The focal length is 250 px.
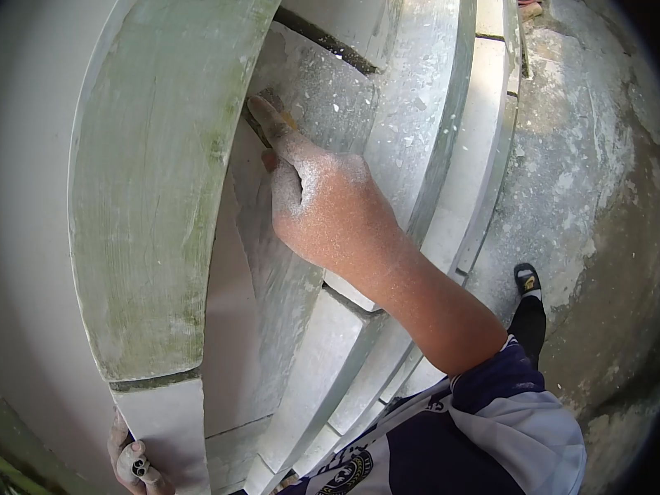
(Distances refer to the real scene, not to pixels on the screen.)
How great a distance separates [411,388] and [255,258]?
146.7cm

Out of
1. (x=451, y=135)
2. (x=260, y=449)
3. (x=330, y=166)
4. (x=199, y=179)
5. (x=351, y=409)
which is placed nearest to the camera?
(x=199, y=179)

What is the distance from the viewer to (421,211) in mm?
277

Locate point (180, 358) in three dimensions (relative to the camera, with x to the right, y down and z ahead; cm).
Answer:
(-9.6, 7.2, 13.2)

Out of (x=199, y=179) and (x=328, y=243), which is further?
(x=328, y=243)

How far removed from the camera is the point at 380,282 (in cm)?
18.1

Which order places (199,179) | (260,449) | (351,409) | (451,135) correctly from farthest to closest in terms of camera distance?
1. (351,409)
2. (260,449)
3. (451,135)
4. (199,179)

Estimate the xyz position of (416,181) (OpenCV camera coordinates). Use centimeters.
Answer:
(9.4, -7.0, 25.5)

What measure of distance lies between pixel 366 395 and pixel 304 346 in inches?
14.97

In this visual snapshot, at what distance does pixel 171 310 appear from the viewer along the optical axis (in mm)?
117

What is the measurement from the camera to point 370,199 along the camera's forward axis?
173 millimetres

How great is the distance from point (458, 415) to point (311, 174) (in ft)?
0.865

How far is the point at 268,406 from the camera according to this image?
0.408 meters

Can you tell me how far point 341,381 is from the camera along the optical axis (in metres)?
0.354

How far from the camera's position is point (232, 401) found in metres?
0.321

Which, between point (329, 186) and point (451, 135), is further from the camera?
point (451, 135)

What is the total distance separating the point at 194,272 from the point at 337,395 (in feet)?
1.157

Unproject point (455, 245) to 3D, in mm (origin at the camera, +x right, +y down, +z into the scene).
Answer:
(260, -4, 477)

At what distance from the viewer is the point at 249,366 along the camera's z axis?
316 mm

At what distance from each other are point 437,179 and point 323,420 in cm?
48.0

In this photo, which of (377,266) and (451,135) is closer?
(377,266)

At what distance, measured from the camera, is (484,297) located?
1.070m

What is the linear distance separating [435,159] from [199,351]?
287 millimetres
